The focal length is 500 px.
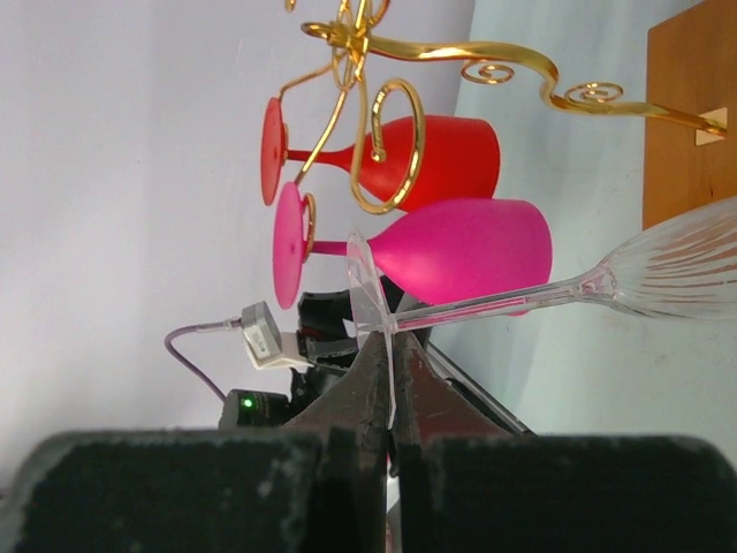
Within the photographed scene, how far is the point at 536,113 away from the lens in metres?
0.601

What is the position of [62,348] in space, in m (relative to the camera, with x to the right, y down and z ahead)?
(-0.441, 0.104, 0.735)

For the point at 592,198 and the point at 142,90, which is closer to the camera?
the point at 592,198

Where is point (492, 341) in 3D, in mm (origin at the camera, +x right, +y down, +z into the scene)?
(167, 87, 660)

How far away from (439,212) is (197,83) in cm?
52.1

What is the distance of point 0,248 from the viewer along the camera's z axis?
26.51 inches

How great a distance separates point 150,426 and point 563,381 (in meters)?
0.644

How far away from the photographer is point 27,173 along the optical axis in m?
0.657

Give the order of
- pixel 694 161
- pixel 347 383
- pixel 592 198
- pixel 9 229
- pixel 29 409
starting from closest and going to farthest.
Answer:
1. pixel 347 383
2. pixel 694 161
3. pixel 592 198
4. pixel 9 229
5. pixel 29 409

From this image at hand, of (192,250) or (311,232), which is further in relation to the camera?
(192,250)

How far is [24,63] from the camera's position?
62.2 cm

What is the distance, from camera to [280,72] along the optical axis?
0.720 m

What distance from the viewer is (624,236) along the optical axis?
1.532 ft

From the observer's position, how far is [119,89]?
66.2cm

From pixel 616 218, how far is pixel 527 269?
0.737ft

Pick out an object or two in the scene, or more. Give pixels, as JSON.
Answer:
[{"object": "pink glass", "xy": [455, 248]}, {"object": "clear wine glass", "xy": [731, 259]}]

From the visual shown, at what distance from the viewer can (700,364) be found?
1.285ft

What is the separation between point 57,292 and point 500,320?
24.10 inches
